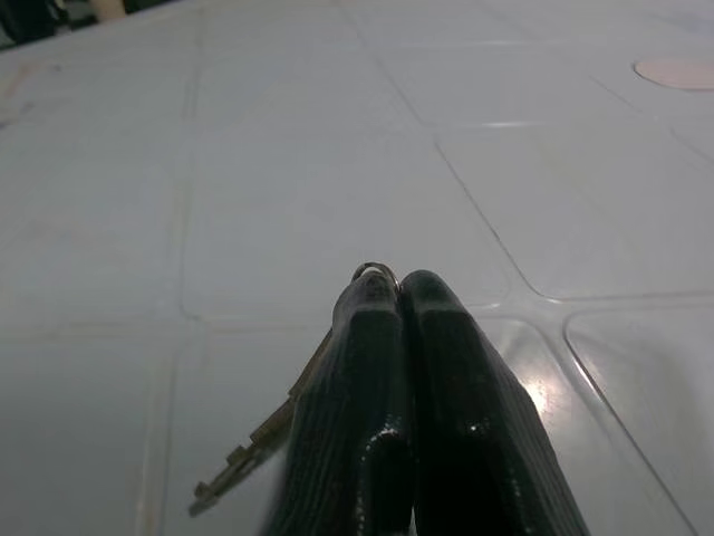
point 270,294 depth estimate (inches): 5.5
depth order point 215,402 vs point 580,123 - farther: point 580,123
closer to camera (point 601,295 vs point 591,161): point 601,295
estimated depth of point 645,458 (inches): 4.0
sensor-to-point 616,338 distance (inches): 5.0
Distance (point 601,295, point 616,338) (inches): 0.6
